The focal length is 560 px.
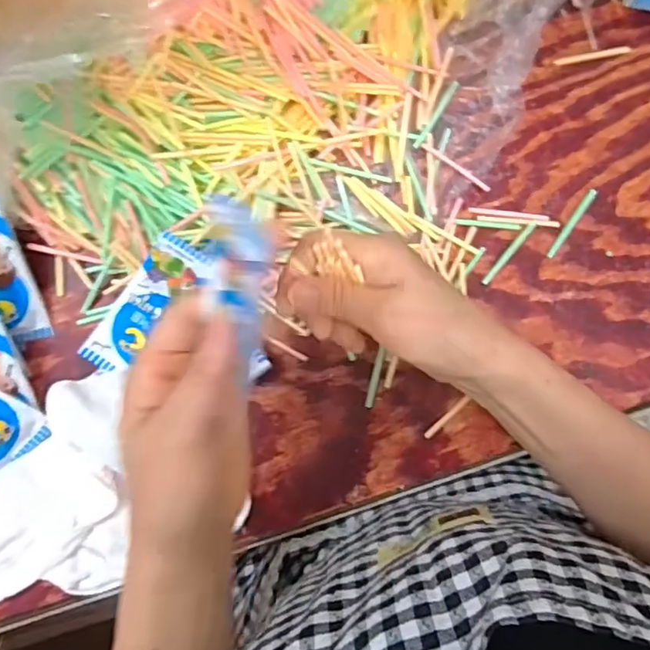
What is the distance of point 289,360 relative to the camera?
41.5 cm

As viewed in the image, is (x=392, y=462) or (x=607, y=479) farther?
(x=392, y=462)

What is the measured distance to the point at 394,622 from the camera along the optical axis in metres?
0.238

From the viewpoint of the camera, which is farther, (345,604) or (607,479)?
(607,479)

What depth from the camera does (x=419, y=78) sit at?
15.73 inches

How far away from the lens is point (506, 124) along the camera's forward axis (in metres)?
0.395

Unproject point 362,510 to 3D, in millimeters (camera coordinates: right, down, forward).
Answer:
(28, 129, 410)

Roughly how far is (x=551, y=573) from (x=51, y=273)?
0.371 metres

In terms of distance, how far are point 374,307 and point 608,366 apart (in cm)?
22.1

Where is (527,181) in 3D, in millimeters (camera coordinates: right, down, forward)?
(156, -110, 405)

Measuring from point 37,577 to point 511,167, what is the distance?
44.0 centimetres

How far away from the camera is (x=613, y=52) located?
1.315 feet

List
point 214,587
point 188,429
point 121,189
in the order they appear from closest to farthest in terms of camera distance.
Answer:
1. point 188,429
2. point 214,587
3. point 121,189

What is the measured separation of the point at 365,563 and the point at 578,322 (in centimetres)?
23.1

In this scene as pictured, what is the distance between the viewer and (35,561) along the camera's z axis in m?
0.413

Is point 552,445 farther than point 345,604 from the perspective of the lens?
Yes

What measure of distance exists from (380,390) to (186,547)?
0.590 feet

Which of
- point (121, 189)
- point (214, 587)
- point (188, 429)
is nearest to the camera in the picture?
point (188, 429)

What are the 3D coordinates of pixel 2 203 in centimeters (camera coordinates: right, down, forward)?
(-21.3, -8.3, 38.7)

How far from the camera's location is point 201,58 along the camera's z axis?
0.376 m

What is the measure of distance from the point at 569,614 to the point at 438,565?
0.219 ft

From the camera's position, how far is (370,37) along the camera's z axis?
1.292 feet

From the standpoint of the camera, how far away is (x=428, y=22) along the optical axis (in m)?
0.386
